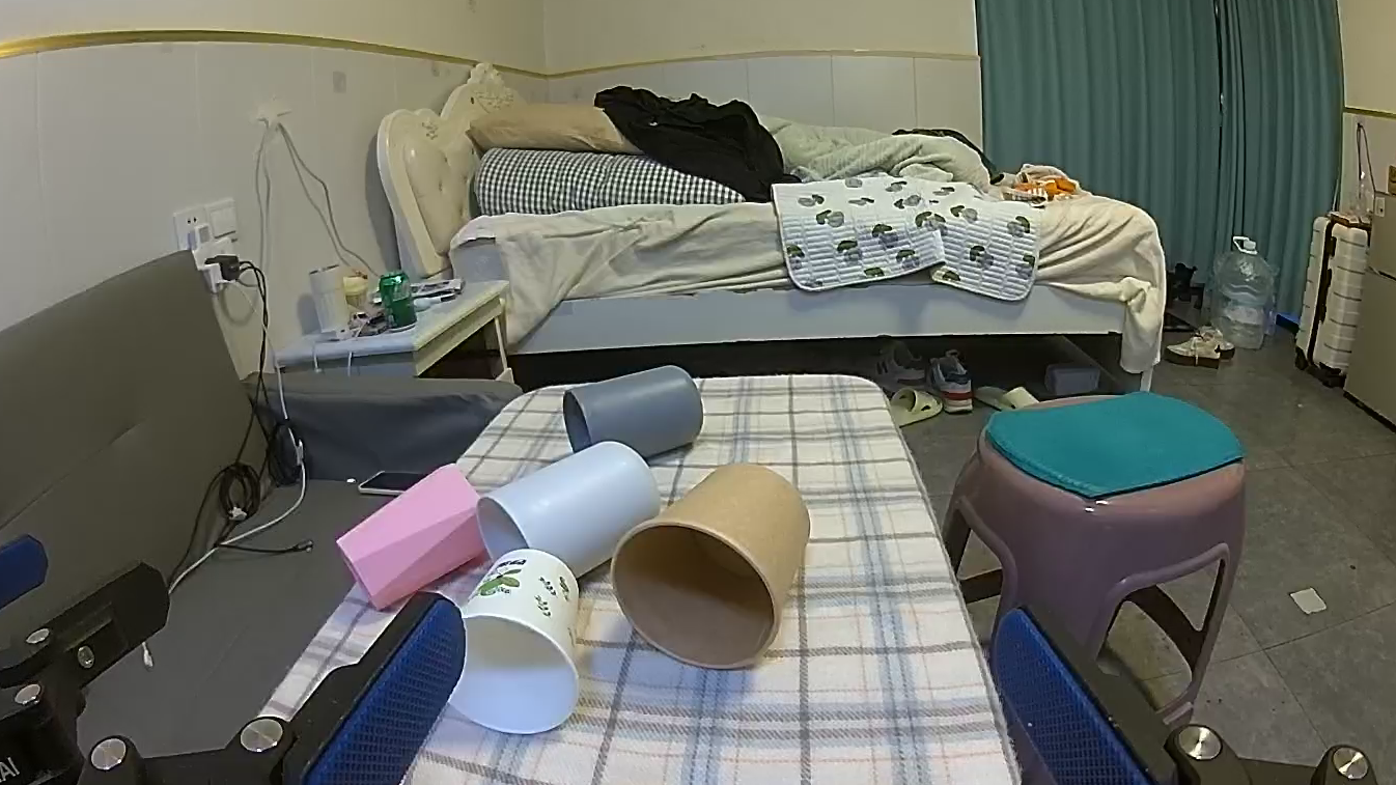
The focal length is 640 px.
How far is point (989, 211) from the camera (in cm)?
148.9
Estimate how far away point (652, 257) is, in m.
1.56
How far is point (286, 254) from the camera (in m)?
1.13
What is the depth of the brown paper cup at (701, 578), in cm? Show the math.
Actual size ~ 11.0 cm
Edges: (675, 655), (740, 464)
Size in the image = sqrt((740 - 675)**2 + (655 - 464)**2) = 202 px
Depth = focal length * actual size / size in the image = 640 * 11.0 / 202 = 34.9 cm
